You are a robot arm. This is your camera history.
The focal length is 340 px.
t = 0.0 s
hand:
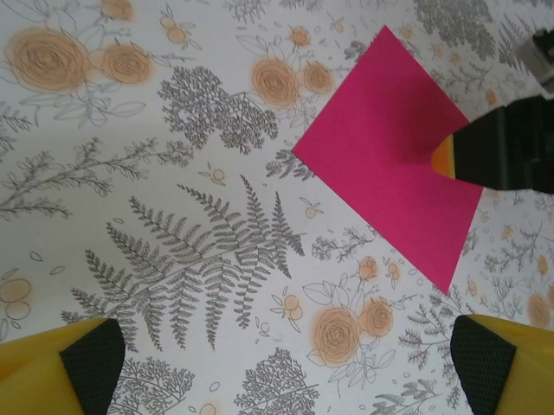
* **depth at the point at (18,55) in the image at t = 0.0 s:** 18.7 centimeters
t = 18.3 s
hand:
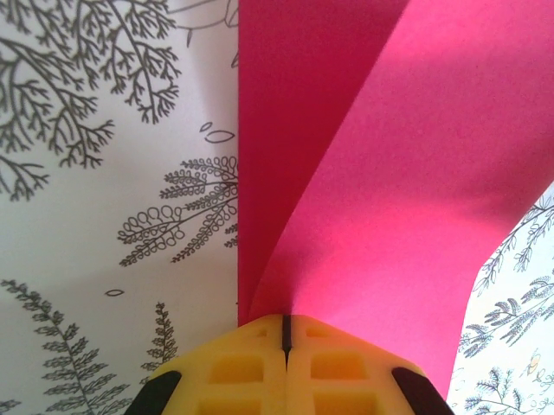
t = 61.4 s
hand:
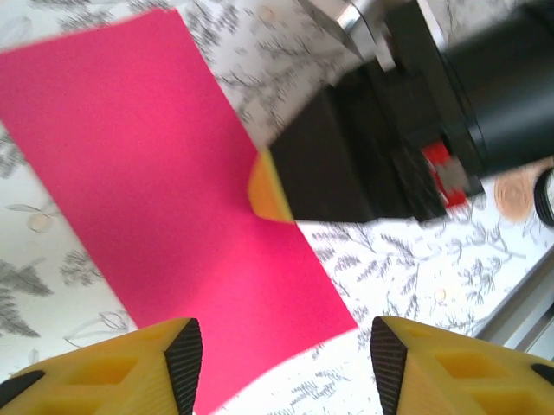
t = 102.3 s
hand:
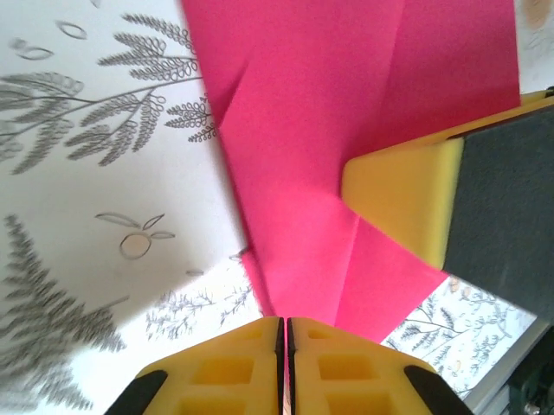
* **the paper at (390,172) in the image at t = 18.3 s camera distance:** 8.7 centimeters
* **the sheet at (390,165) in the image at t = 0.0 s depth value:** 29.9 centimeters
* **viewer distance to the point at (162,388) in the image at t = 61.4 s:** 6.8 centimeters
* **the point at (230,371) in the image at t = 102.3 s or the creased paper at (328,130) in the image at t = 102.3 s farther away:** the creased paper at (328,130) in the image at t = 102.3 s
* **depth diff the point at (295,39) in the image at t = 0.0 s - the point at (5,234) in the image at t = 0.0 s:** 11.1 centimeters
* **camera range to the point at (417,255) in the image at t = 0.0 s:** 29.3 centimeters
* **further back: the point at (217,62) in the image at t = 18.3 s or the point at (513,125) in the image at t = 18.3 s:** the point at (513,125) in the image at t = 18.3 s
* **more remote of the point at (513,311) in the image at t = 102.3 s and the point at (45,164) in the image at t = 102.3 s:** the point at (513,311) in the image at t = 102.3 s
